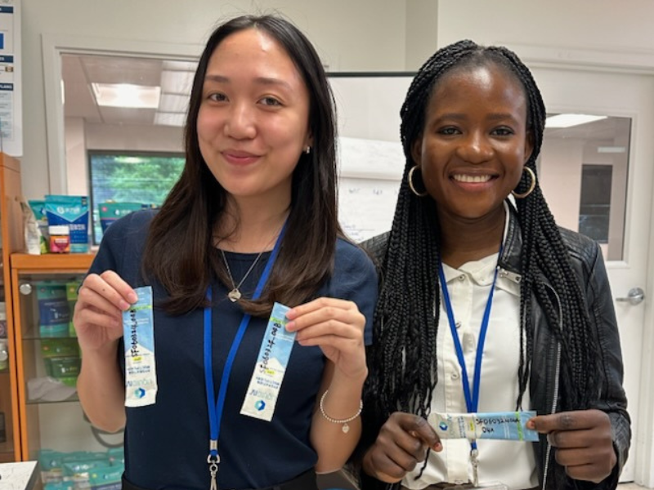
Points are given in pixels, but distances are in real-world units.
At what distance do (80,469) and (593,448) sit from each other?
2301mm

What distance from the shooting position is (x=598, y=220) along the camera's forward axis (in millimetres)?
2825

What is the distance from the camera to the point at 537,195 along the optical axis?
3.68ft

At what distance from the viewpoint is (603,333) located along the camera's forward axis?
1045mm

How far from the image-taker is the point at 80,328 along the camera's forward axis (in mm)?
879

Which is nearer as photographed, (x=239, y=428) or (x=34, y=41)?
(x=239, y=428)

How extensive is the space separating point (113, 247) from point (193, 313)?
0.22 metres

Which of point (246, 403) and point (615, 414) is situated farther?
point (615, 414)

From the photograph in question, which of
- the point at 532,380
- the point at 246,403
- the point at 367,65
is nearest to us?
the point at 246,403

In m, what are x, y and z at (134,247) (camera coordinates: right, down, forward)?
(-0.37, 0.01, 0.97)

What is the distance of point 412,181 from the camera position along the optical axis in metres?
1.12

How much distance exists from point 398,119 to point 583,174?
1.18 m

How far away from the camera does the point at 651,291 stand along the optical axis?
2791 mm

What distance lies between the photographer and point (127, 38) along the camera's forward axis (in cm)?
242

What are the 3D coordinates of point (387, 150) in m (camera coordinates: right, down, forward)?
(0.28, -0.44, 2.34)

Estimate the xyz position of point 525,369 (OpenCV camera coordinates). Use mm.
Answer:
(393, 247, 990)

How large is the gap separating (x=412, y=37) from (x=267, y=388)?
2303 mm

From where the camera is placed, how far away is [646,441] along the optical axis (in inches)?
112

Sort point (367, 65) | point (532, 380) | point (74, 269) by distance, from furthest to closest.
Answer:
point (367, 65) > point (74, 269) > point (532, 380)

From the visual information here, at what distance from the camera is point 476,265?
41.9 inches

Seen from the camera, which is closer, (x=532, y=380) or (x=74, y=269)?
(x=532, y=380)

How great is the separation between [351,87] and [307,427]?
1.76 m

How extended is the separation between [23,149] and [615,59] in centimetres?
299
